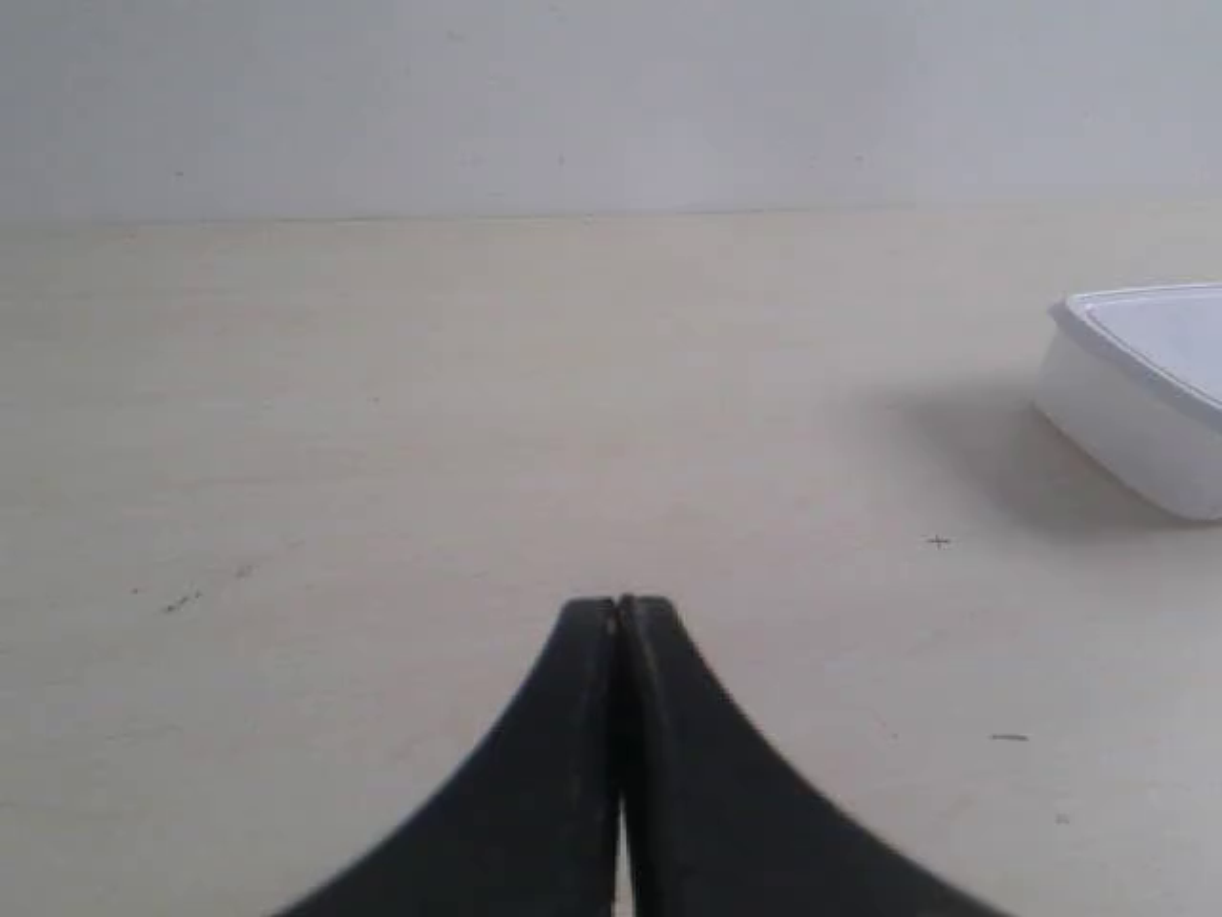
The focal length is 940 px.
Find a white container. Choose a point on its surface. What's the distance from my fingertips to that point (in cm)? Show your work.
Where the fingertips would meet: at (620, 666), depth: about 12.0 cm
White container: at (1146, 392), depth: about 45.5 cm
Ahead = object depth - fingertip depth = 45.5 - 12.0 = 33.5 cm
Right of the fingertips: about 25.7 cm
Down from the fingertips: about -4.3 cm
Straight-line distance = sqrt(ahead^2 + right^2 + down^2) = sqrt(33.5^2 + 25.7^2 + (-4.3)^2) = 42.4 cm
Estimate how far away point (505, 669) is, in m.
0.339
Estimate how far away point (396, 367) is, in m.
0.499
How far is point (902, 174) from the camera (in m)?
0.764
